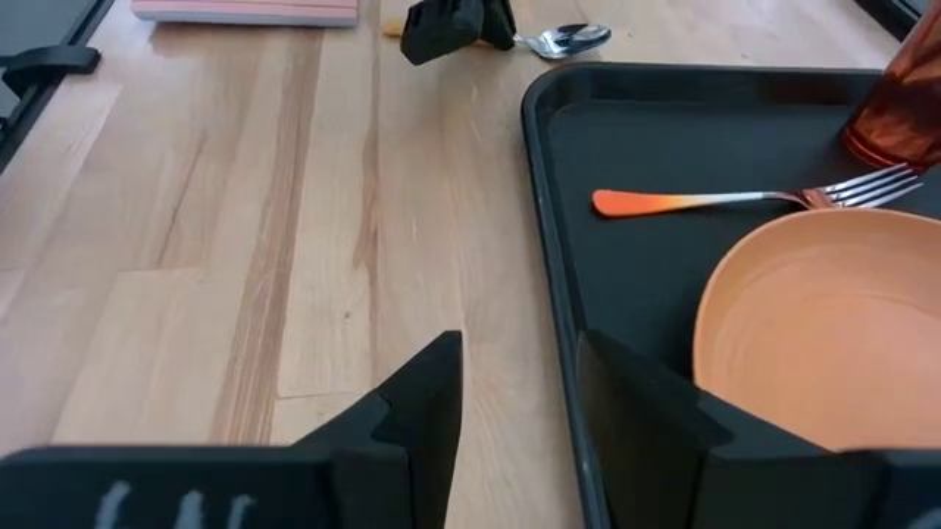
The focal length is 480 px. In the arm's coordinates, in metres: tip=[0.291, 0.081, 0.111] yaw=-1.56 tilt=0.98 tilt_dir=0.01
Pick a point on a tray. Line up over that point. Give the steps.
Tray: pixel (641, 127)
Spot straight below the gripper: (499, 472)
Gap right in the image ≈ 0.111 m
Gap up in the image ≈ 0.240 m
Image right, in the arm's axes = (cos(yaw), sin(yaw)) = (cos(-1.56), sin(-1.56)) = (0.011, -1.000)
Image up, in the arm's axes = (-sin(yaw), cos(yaw)) = (1.000, 0.011)
Move = gap right × image right + gap up × image up = 0.111 × (0.011, -1.000) + 0.240 × (1.000, 0.011) = (0.241, -0.108) m
New position = tip + move = (0.291, 0.081) + (0.241, -0.108) = (0.532, -0.027) m
Distance to move = √(0.241² + (-0.108)²) = 0.264 m
Lined up before the move (within 0.02 m)? 0.264 ≥ 0.02, so no
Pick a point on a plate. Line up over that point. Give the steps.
Plate: pixel (818, 337)
Spot straight below the gripper: (499, 472)
Gap right in the image ≈ 0.172 m
Gap up in the image ≈ 0.069 m
Image right, in the arm's axes = (cos(yaw), sin(yaw)) = (cos(-1.56), sin(-1.56)) = (0.011, -1.000)
Image up, in the arm's axes = (-sin(yaw), cos(yaw)) = (1.000, 0.011)
Move = gap right × image right + gap up × image up = 0.172 × (0.011, -1.000) + 0.069 × (1.000, 0.011) = (0.071, -0.171) m
New position = tip + move = (0.291, 0.081) + (0.071, -0.171) = (0.362, -0.090) m
Distance to move = √(0.071² + (-0.171)²) = 0.185 m
Lined up before the move (within 0.02 m)? 0.185 ≥ 0.02, so no
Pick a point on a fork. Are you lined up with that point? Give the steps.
Fork: pixel (879, 185)
Spot straight below the gripper: (499, 472)
Gap right in the image ≈ 0.267 m
Gap up in the image ≈ 0.189 m
Image right, in the arm's axes = (cos(yaw), sin(yaw)) = (cos(-1.56), sin(-1.56)) = (0.011, -1.000)
Image up, in the arm's axes = (-sin(yaw), cos(yaw)) = (1.000, 0.011)
Move = gap right × image right + gap up × image up = 0.267 × (0.011, -1.000) + 0.189 × (1.000, 0.011) = (0.192, -0.265) m
New position = tip + move = (0.291, 0.081) + (0.192, -0.265) = (0.483, -0.184) m
Distance to move = √(0.192² + (-0.265)²) = 0.327 m
Lined up (within 0.02 m)? 0.327 ≥ 0.02, so no
